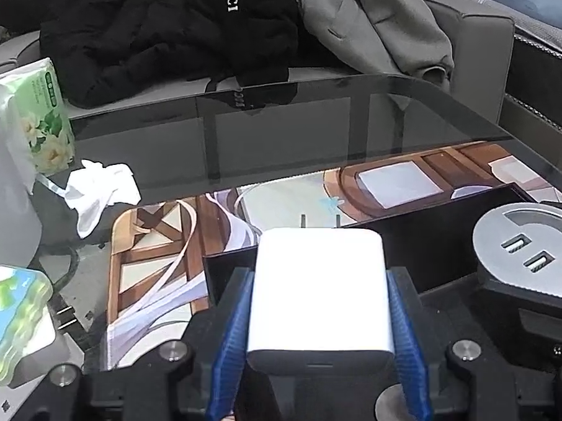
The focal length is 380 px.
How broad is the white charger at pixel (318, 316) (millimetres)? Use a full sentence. The white charger at pixel (318, 316) has a width of 38 mm.
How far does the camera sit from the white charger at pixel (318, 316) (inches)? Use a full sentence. The white charger at pixel (318, 316) is at a depth of 3.9 in.
